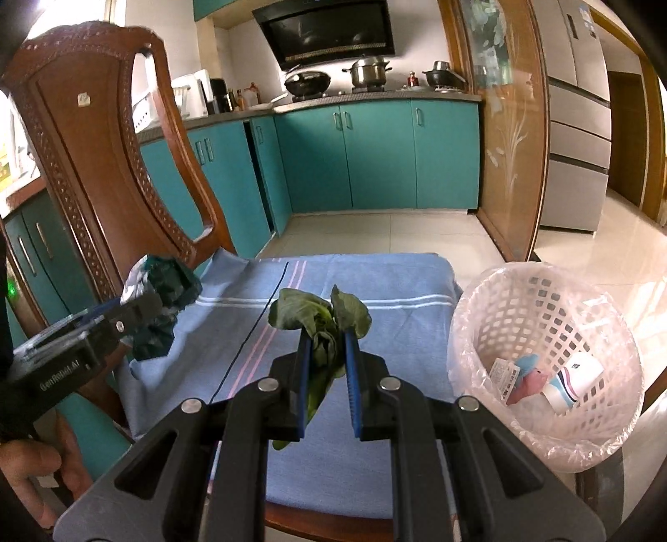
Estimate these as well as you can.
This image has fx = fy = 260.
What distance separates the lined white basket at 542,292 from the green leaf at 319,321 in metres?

They're about 0.35 m apart.

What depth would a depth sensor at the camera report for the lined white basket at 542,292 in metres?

About 0.28 m from the camera.

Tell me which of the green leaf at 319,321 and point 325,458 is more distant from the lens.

My answer is point 325,458.

